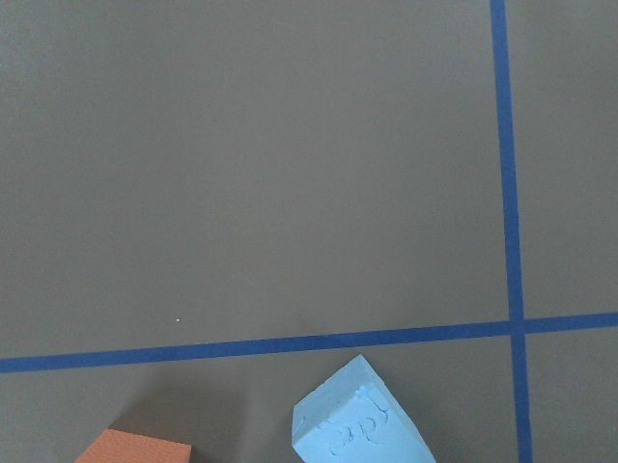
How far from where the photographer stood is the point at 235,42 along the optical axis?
300mm

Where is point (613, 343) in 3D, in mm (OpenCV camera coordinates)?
(211, 77, 310)

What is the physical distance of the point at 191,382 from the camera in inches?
12.08

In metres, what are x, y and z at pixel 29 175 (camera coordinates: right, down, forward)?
(-0.188, -0.039, 0.301)

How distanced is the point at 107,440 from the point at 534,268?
30.8cm

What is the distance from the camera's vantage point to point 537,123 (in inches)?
11.96

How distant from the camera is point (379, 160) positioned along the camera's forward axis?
0.303 m

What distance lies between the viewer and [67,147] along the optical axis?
30.0 centimetres

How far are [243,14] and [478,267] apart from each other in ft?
0.764

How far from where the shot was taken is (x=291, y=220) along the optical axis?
304 mm

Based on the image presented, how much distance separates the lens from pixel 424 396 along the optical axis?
309mm

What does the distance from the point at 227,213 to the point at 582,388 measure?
0.899ft

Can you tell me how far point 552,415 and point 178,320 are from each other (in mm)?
267

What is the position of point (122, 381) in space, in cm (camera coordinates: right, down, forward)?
(-12.8, 10.1, 30.6)

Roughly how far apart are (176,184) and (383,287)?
0.516 ft

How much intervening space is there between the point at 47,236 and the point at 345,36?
9.51 inches

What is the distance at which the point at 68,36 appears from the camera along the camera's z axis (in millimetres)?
298

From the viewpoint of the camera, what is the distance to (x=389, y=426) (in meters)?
0.250
